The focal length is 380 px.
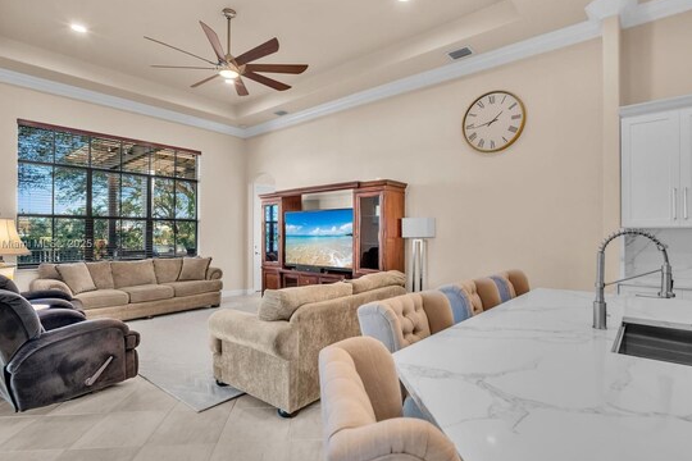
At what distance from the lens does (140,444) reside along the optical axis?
2210 mm

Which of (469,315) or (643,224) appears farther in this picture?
(643,224)

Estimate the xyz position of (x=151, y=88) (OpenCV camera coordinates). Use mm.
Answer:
(-3098, -2248, 6068)

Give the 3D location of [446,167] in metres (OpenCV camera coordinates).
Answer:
(1.31, -0.82, 5.02)

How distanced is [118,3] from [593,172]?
17.2 ft

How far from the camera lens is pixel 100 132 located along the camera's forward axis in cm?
590

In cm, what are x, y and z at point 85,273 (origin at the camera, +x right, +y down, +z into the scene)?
(-361, 60, 515)

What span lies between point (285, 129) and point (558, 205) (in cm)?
478

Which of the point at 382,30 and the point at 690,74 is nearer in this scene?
the point at 690,74

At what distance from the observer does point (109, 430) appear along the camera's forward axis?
2.36m

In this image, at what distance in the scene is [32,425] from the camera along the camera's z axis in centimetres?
241

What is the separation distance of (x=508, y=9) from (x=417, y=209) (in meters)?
2.44

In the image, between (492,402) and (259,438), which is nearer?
(492,402)

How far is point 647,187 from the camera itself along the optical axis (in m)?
3.40

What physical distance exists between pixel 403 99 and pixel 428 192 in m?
1.42

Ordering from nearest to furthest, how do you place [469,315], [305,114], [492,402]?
[492,402], [469,315], [305,114]

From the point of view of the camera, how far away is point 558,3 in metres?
3.69

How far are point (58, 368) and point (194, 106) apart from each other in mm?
5014

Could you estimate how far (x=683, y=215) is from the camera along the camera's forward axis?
3206 mm

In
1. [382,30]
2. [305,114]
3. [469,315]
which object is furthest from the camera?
[305,114]

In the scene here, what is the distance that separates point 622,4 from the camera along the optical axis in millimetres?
3580

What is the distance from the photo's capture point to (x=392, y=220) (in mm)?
5179

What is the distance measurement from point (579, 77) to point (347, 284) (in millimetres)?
3318
